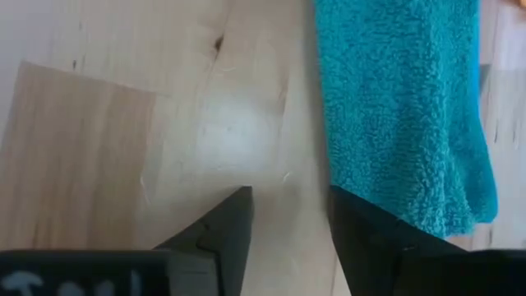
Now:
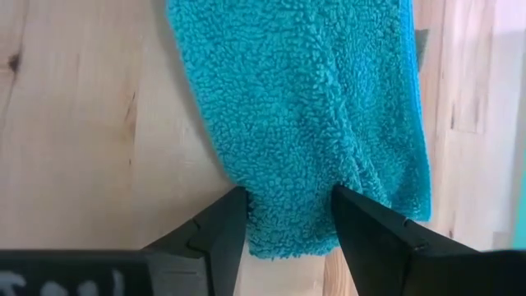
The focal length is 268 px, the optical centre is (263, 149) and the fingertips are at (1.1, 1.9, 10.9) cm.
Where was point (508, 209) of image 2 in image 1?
out of view
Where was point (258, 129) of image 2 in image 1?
[365, 116]
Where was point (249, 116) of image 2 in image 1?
[361, 104]
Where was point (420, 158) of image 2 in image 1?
[484, 163]
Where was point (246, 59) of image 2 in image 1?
[369, 58]
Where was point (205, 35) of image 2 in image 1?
[345, 38]
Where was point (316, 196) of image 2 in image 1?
[399, 184]
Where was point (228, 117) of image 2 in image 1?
[346, 103]
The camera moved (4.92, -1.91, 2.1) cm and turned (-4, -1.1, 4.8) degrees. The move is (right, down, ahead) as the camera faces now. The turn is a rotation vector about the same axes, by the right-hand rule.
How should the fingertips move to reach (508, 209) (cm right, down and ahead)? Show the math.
Match in image 1: out of view, so can't triangulate
Depth ~ 18.5 cm
Right of the camera ~ 17.1 cm
Down from the camera ~ 4.2 cm
From the fingertips = (right, down, depth) - fingertips = (17.1, 4.2, 18.5) - (1.1, 1.9, 10.9) = (16.0, 2.3, 7.6) cm
Is that point where the fingertips would close? no
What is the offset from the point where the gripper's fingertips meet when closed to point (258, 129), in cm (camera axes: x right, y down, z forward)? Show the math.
Match in image 1: (365, 116)
Lens distortion: small
With the camera's turn undone = (365, 116) rotated by (4, 1.1, -4.8) degrees = (368, 88)
Shift in x = 368 - 258 = 110 px
Pixels from centre = 368 - 263 = 105 px
Depth = (focal length * move right - pixels from centre * move ahead) / shift = (268 * 4.92 - 105 * 2.1) / 110 = (1318.56 - 220.5) / 110 = 1098.06 / 110 = 10.0 cm
Right of the camera = (x - centre x) * depth / focal length = (258 - 263) * 10.0 / 268 = -0.2 cm
Down from the camera = (y - centre y) * depth / focal length = (129 - 149) * 10.0 / 268 = -0.7 cm
From the fingertips = (right, down, depth) - fingertips = (-0.2, -0.7, 10.0) - (1.1, 1.9, 10.9) = (-1.3, -2.6, -0.9) cm
Is that point where the fingertips would close? no
